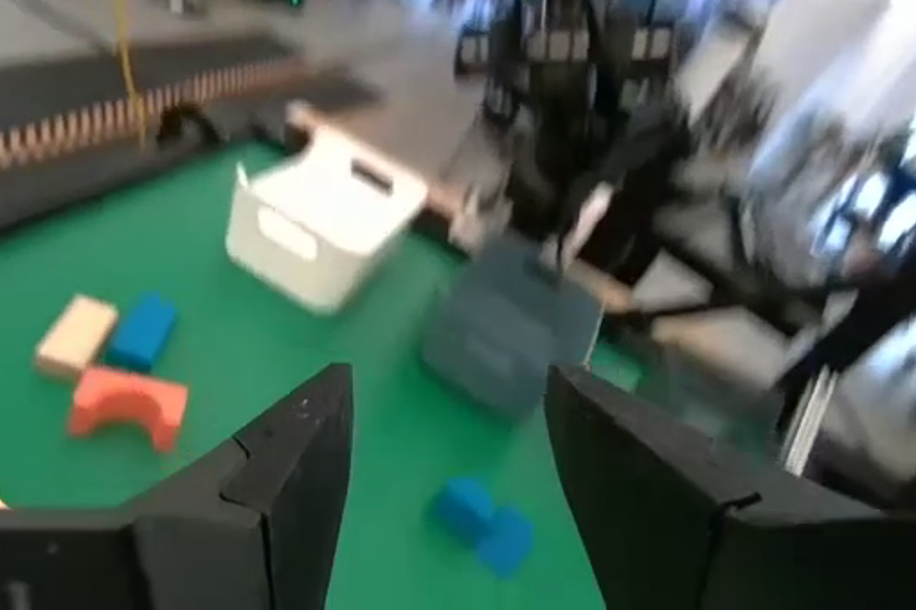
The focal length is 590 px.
(1) In the horizontal range covered by the small notched red plastic block at (141, 400) and the small blue block at (504, 547), is the small blue block at (504, 547) at the right or left end?
Solution: right
(2) Which of the small blue block at (504, 547) or the small notched red plastic block at (141, 400) leaves more empty space between itself and the top of the image?
Solution: the small blue block
(3) If objects were handed over in order from the top of the image to the bottom, which of the small notched red plastic block at (141, 400) or the small blue block at (504, 547) would be handed over first?
Solution: the small notched red plastic block
(4) To shift a digital zoom from framing the small notched red plastic block at (141, 400) to framing the small blue block at (504, 547), which horizontal direction must the view pan in the image, left or right?
Solution: right
